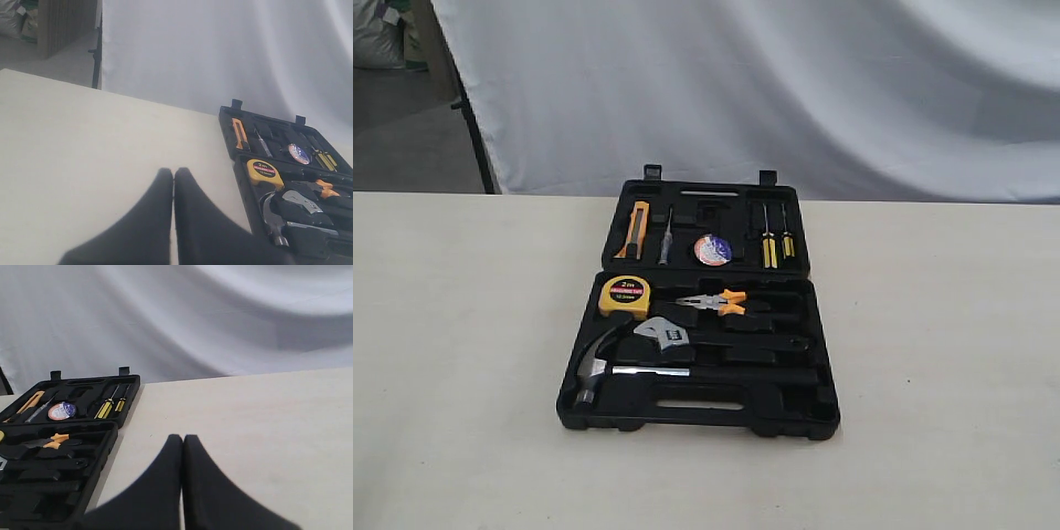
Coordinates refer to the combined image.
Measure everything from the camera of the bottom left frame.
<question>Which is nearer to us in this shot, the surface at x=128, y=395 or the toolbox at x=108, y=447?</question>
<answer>The toolbox at x=108, y=447 is closer to the camera.</answer>
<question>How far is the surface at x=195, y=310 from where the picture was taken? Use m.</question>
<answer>About 0.752 meters from the camera.</answer>
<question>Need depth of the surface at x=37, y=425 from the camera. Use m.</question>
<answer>Roughly 0.525 meters from the viewpoint.</answer>
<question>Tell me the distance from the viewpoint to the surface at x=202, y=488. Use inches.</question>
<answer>Maybe 2.9 inches.</answer>
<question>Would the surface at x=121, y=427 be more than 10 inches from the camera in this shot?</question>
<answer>yes</answer>
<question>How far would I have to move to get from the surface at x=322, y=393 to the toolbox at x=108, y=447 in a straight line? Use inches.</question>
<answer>17.5 inches or so.</answer>
